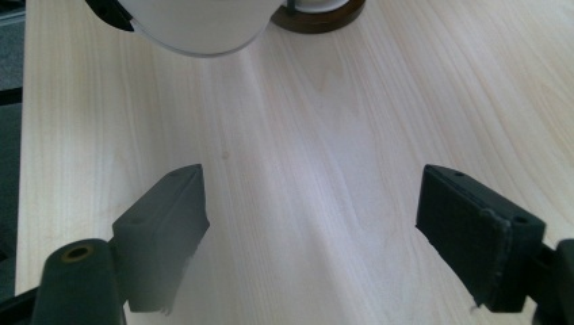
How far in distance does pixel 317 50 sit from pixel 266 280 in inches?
7.59

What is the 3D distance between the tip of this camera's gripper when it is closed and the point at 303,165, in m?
0.109

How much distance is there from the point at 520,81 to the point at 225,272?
0.283 metres

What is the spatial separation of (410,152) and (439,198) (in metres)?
0.148

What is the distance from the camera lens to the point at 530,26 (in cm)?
26.9

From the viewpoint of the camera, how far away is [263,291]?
19.1cm

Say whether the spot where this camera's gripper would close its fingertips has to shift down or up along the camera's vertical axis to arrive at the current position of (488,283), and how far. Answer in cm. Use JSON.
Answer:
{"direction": "down", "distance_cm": 2.3}

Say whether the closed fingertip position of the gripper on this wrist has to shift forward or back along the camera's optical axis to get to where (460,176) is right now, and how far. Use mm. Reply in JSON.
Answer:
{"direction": "back", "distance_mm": 26}

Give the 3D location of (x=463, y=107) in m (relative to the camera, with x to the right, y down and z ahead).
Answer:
(0.145, -0.045, 0.239)

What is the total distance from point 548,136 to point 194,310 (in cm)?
29.3

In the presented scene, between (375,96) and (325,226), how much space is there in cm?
11.5

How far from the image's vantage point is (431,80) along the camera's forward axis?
0.248m

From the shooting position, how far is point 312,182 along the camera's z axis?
217mm

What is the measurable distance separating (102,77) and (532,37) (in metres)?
0.382

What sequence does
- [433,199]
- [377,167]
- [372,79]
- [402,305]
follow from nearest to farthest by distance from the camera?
1. [433,199]
2. [402,305]
3. [377,167]
4. [372,79]

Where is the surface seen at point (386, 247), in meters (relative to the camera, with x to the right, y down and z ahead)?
(0.069, 0.058, 0.201)

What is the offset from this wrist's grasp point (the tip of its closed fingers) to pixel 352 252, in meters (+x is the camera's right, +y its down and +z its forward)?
(0.036, 0.055, 0.088)

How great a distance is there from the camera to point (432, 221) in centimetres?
9.1

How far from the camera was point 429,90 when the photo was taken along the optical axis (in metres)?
0.245

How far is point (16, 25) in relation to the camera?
110.8 cm

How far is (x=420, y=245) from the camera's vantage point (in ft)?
0.662

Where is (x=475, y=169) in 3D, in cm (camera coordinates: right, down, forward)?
(14.3, 0.6, 22.1)

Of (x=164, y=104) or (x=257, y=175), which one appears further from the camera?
(x=164, y=104)

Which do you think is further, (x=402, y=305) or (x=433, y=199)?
(x=402, y=305)

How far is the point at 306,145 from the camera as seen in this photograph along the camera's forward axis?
227 millimetres

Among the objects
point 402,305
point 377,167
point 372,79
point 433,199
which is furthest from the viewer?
point 372,79
